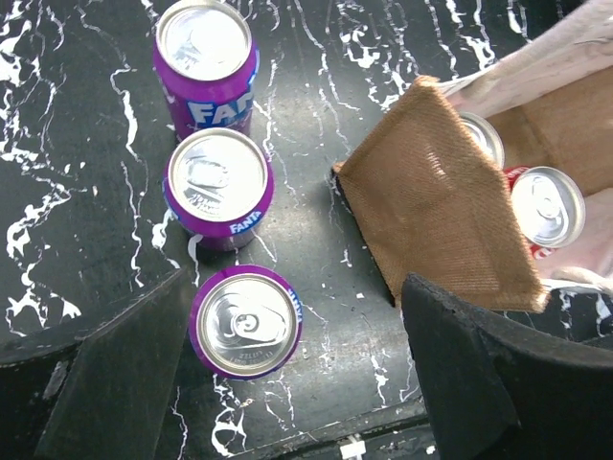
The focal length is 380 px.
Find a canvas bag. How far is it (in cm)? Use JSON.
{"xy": [426, 195], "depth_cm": 23.8}
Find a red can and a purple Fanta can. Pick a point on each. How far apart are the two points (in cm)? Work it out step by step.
Red can: pixel (548, 201), depth ≈ 24.1 cm
Purple Fanta can: pixel (205, 50), depth ≈ 21.6 cm
Gap across the image ≈ 23.2 cm
Depth gap = 24.1 - 21.6 = 2.5 cm
Total distance = √(gap across the image² + depth gap²) = √(23.2² + 2.5²) = 23.3 cm
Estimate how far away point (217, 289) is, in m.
0.20
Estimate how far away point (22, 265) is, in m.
0.29
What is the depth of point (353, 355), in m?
0.32
